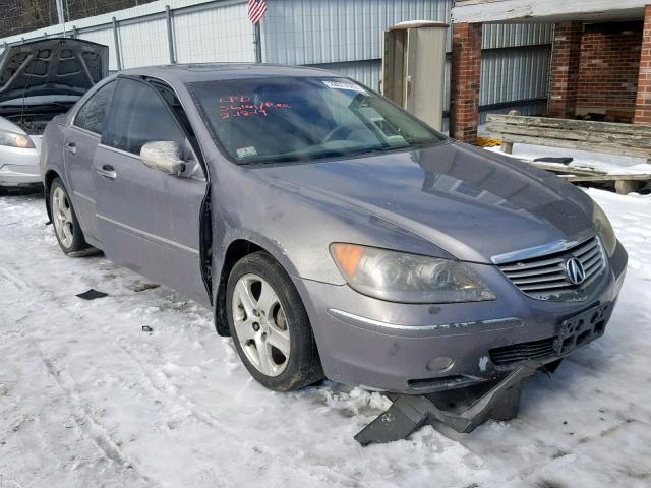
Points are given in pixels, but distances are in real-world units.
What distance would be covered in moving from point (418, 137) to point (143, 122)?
171 cm

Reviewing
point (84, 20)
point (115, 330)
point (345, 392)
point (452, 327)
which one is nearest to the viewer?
point (452, 327)

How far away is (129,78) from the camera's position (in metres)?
4.36

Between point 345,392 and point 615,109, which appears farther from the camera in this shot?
point 615,109

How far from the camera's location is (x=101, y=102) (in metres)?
4.76

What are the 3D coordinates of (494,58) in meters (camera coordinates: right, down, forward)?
(3.49, -3.82, 13.30)

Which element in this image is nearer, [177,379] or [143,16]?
[177,379]

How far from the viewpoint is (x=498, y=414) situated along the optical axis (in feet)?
9.32

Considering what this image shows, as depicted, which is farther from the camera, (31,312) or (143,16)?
(143,16)

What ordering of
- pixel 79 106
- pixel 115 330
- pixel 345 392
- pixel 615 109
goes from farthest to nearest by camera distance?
1. pixel 615 109
2. pixel 79 106
3. pixel 115 330
4. pixel 345 392

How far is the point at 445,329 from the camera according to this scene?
2.49m

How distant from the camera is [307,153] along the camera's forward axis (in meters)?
3.47

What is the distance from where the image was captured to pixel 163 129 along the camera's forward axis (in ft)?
12.4

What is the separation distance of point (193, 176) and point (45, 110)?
6.11 m

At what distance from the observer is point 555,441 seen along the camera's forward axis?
2719mm

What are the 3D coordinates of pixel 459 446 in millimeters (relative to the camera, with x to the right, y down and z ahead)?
(555, 842, 2680)

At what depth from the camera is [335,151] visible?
355 centimetres

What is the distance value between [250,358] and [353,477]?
36.3 inches

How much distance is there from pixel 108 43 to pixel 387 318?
15757 millimetres

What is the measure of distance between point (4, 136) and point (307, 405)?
20.1 ft

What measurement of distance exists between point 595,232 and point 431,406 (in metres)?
1.17

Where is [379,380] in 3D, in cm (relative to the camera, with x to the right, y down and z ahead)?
(22, 56, 263)

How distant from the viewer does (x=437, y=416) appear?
268cm
